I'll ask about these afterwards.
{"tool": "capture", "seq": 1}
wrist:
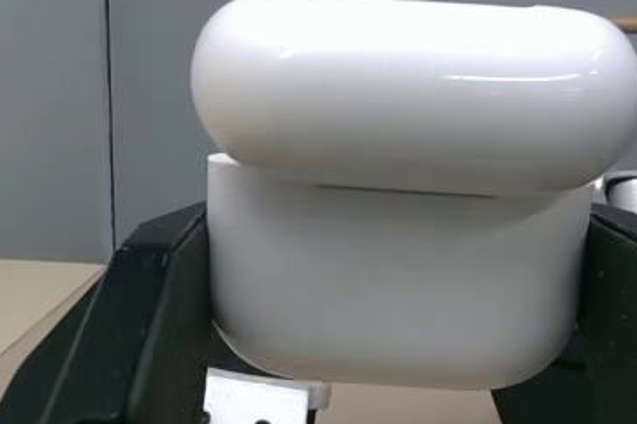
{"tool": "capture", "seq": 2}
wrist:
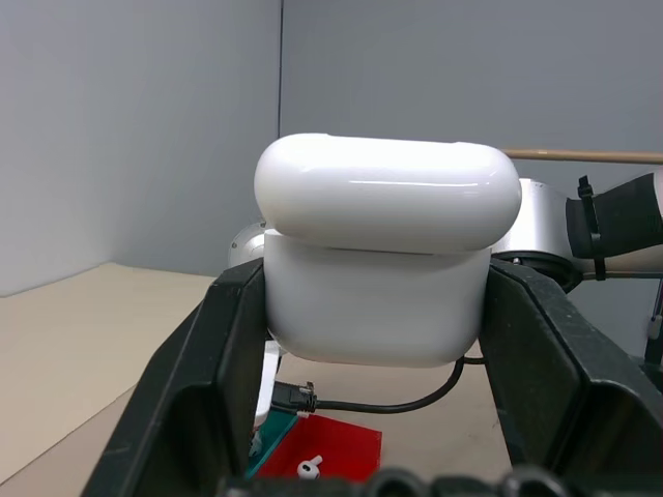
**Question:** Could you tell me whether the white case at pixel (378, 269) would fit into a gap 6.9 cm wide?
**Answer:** yep

